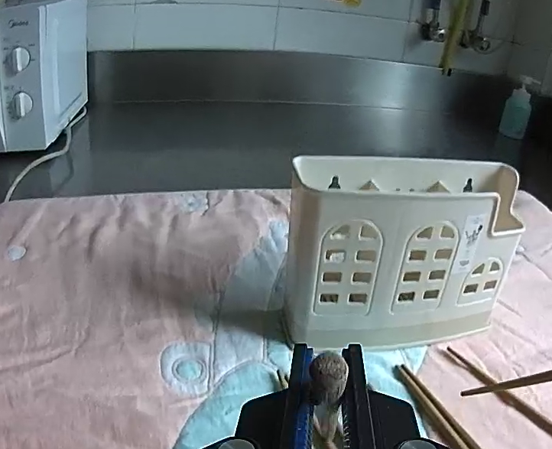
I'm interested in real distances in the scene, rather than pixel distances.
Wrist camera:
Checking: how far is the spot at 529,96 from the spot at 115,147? 94.1 cm.
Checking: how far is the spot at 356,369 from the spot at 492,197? 25.9 cm.
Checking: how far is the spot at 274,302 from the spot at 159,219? 19.2 cm.
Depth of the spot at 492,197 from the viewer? 31.8 cm.
